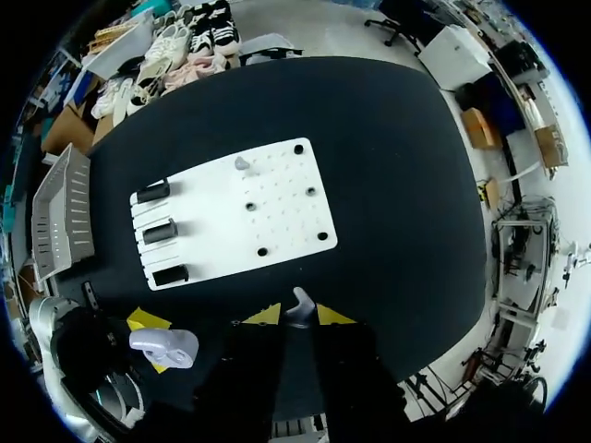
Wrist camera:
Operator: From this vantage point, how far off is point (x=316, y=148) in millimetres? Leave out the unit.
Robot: 260
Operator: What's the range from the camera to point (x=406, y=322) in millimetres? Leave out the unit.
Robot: 289
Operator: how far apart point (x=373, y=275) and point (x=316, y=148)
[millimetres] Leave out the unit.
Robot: 207
